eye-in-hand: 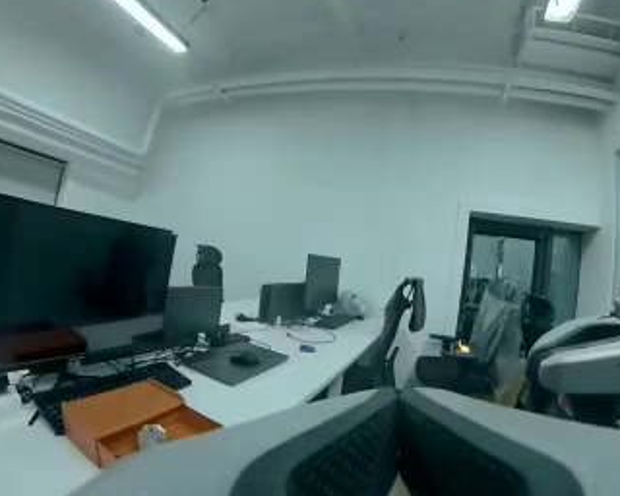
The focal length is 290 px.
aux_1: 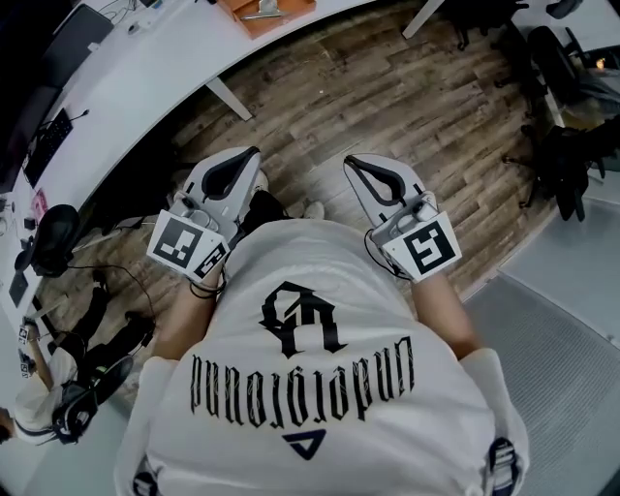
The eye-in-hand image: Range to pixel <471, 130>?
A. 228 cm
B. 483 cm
A
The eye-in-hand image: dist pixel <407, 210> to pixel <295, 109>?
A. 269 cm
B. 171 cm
B
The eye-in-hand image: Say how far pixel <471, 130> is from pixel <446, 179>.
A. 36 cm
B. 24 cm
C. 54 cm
C
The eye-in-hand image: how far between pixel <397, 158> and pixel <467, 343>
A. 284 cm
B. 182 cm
B
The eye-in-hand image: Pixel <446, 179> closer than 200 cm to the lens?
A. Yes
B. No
B
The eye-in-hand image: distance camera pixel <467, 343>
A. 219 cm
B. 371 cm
A
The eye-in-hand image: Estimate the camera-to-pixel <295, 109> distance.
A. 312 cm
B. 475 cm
A
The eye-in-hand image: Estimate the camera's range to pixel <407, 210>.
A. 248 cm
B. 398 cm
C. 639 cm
A
